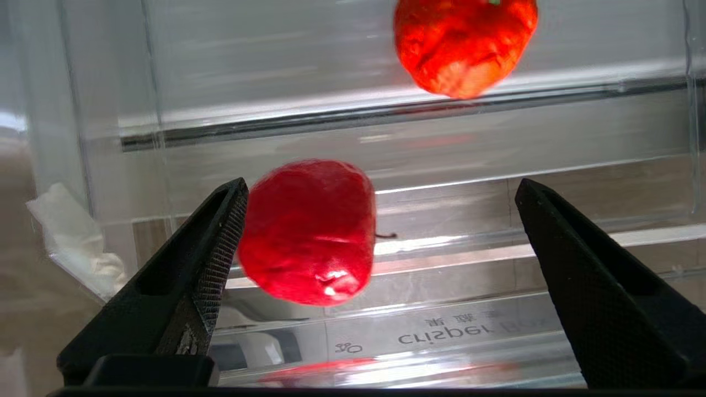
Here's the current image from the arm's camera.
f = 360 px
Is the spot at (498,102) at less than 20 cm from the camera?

No.

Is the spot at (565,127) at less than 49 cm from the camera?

Yes.

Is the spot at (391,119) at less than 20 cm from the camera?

No.

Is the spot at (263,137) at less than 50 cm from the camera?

Yes.

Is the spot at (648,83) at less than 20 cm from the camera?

No.

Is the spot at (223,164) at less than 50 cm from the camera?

Yes.

